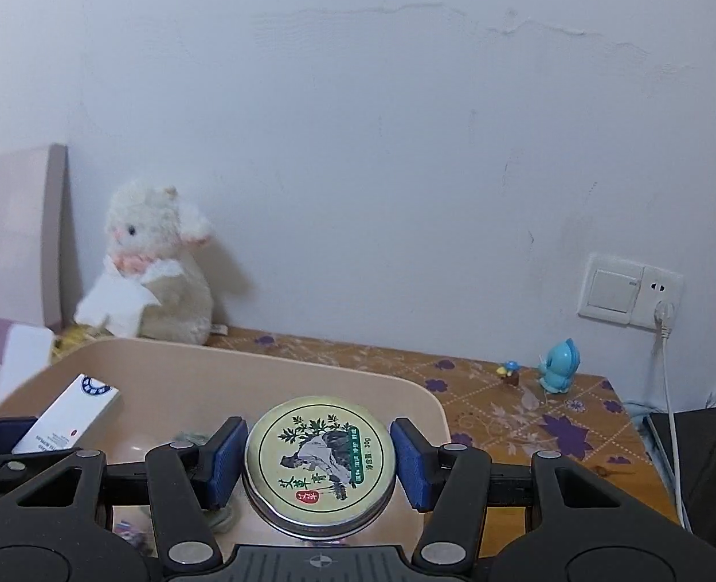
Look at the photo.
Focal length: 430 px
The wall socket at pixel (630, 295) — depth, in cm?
approx. 51.3cm
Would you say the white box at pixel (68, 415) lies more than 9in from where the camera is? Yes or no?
no
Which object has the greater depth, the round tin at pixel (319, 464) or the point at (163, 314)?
the point at (163, 314)
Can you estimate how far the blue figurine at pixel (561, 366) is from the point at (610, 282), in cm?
approx. 14.0cm
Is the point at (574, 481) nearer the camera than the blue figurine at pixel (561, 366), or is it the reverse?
the point at (574, 481)
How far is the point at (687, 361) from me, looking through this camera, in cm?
approx. 53.3cm
